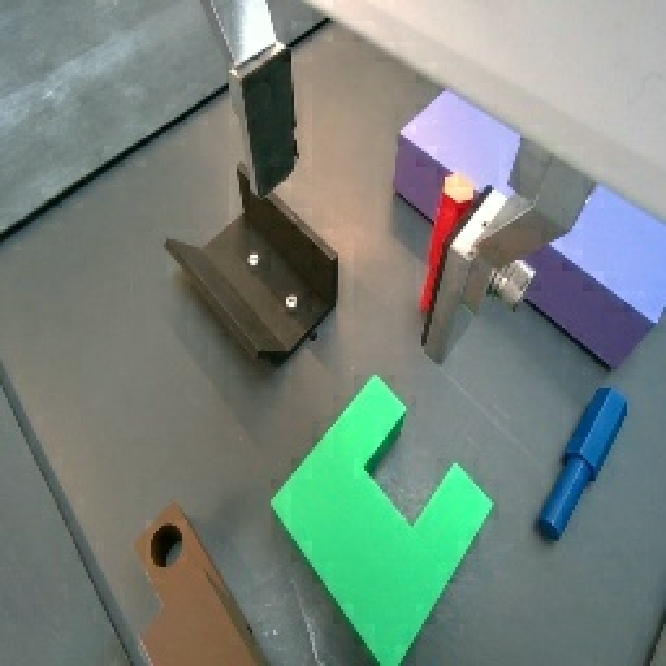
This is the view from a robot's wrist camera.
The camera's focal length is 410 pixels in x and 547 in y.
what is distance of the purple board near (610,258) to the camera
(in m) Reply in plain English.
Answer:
Somewhere near 0.305 m.
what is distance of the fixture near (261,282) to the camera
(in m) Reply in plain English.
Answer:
Somewhere near 0.358 m.
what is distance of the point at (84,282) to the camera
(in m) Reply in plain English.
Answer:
Somewhere near 0.369 m.
